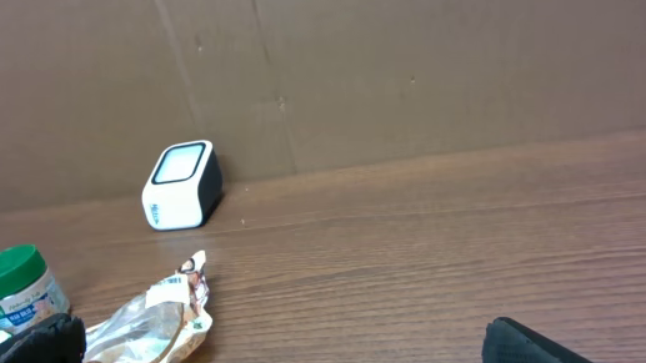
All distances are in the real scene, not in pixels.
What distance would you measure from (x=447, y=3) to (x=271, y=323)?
44.2cm

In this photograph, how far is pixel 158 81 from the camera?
63.0 cm

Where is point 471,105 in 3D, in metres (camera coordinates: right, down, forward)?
(0.205, -0.106, 0.583)

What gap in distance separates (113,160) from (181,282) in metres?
0.434

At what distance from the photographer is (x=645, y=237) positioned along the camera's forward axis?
1.245ft

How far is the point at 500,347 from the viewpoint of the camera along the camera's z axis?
0.090 m

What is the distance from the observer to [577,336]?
11.77 inches

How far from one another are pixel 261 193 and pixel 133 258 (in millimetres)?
206

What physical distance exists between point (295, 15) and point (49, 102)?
469 mm

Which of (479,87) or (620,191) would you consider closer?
(620,191)

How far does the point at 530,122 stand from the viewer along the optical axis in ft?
1.915

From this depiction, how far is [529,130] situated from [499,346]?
0.565 meters

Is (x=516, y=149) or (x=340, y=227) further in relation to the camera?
(x=516, y=149)

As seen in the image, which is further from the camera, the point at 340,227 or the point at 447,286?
the point at 340,227

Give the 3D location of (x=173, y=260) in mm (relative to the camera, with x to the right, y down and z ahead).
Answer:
(-190, 99, 496)

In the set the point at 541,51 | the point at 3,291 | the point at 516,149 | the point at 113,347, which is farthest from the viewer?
the point at 516,149

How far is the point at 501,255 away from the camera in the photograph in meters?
0.393

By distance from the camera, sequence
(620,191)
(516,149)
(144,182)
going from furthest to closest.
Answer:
(144,182), (516,149), (620,191)

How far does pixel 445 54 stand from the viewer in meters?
0.557

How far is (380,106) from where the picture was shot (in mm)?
600

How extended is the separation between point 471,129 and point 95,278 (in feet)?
1.800

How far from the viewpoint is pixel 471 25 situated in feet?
1.761

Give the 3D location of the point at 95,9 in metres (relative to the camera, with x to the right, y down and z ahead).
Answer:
(-0.345, -0.262, 0.589)
